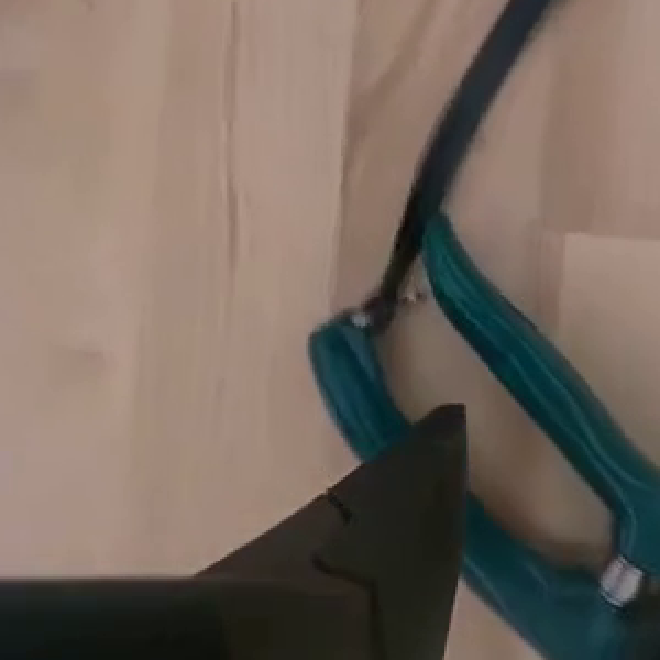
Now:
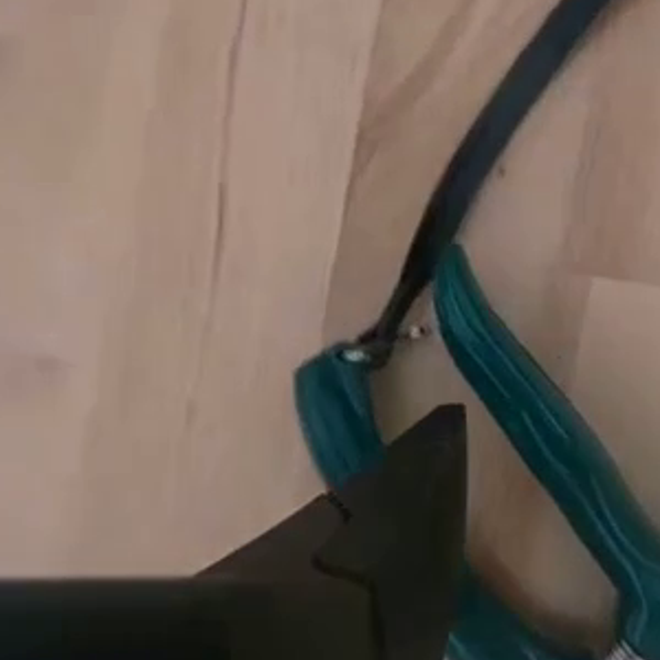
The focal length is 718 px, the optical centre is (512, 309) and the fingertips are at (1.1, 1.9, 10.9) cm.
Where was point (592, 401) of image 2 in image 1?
[576, 345]
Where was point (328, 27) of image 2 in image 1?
[313, 23]
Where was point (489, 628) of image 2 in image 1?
[497, 551]
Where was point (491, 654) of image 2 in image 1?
[501, 573]
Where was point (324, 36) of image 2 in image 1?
[310, 31]
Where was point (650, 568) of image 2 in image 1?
[638, 488]
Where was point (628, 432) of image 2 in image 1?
[609, 372]
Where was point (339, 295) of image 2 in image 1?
[343, 266]
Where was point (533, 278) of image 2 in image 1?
[514, 238]
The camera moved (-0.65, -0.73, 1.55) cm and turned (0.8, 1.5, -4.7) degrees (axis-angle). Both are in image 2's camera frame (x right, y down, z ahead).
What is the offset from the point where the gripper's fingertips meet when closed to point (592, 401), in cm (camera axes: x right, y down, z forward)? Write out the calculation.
In image 1: (576, 345)
Lens distortion: small
With the camera's turn undone = (576, 345) rotated by (-0.8, -1.5, 4.7) degrees = (554, 359)
Shift in y = 359 - 401 = -42 px
Pixels from centre = 359 - 309 = 50 px
Depth = (focal length · move down - pixels from centre · move ahead) / shift = (718 · (-0.73) - 50 · 1.55) / (-42) = (-524.14 - 77.5) / (-42) = -601.64 / (-42) = 14.3 cm
Right of the camera = (x - centre x) · depth / focal length = (592 - 512) · 14.3 / 718 = 1.6 cm
Down from the camera = (y - centre y) · depth / focal length = (401 - 309) · 14.3 / 718 = 1.8 cm
From the fingertips = (right, down, depth) - fingertips = (1.6, 1.8, 14.3) - (1.1, 1.9, 10.9) = (0.5, -0.1, 3.4) cm
Between the fingers? no
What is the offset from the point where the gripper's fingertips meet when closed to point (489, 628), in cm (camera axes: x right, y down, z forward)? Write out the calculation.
In image 1: (497, 551)
Lens distortion: small
With the camera's turn undone = (497, 551) rotated by (-0.8, -1.5, 4.7) degrees = (458, 560)
Shift in y = 560 - 628 = -68 px
Pixels from centre = 560 - 309 = 251 px
Depth = (focal length · move down - pixels from centre · move ahead) / shift = (718 · (-0.73) - 251 · 1.55) / (-68) = (-524.14 - 389.05) / (-68) = -913.19 / (-68) = 13.4 cm
Right of the camera = (x - centre x) · depth / focal length = (489 - 512) · 13.4 / 718 = -0.4 cm
Down from the camera = (y - centre y) · depth / focal length = (628 - 309) · 13.4 / 718 = 6.0 cm
From the fingertips = (right, down, depth) - fingertips = (-0.4, 6.0, 13.4) - (1.1, 1.9, 10.9) = (-1.5, 4.1, 2.5) cm
Between the fingers? no
